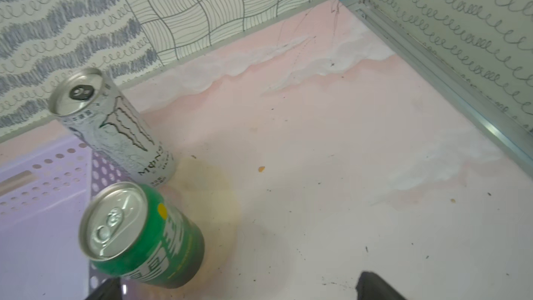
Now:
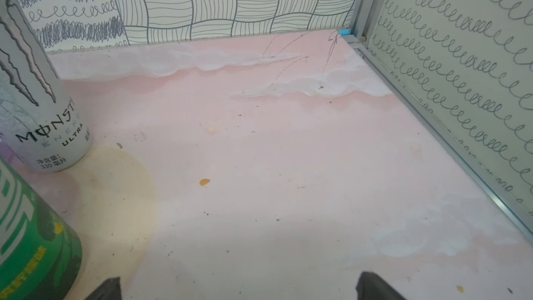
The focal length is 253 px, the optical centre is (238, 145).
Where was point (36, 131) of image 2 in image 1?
[148, 166]
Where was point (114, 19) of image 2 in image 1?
[148, 51]
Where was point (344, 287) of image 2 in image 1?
[371, 216]
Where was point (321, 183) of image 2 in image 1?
[345, 149]
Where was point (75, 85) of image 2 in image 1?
[142, 117]
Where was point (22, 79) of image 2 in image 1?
[137, 139]
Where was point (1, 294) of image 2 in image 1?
[182, 261]
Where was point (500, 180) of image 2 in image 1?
[498, 103]
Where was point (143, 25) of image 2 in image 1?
[171, 47]
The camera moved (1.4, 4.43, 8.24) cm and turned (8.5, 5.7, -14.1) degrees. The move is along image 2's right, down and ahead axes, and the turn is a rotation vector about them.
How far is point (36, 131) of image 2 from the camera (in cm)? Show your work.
Match in image 1: (148, 166)
Lens distortion: small
Without the rotation = (148, 166) rotated by (-8.5, -5.7, 14.1) degrees = (109, 178)
Disparity in x = 109 − 36 = 73 px
Pixels from centre = 109 − 238 = -129 px
Depth = (focal length × move right − pixels from centre × move ahead) ÷ disparity = (253 × 1.4 − (-129) × 8.24) ÷ 73 = (354.2 − (-1062.96)) ÷ 73 = 1417.16 ÷ 73 = 19.4 cm
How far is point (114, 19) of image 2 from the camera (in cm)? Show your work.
Match in image 1: (148, 51)
Lens distortion: small, but non-square pixels can throw off triangulation
Estimated depth ≈ 38.0 cm
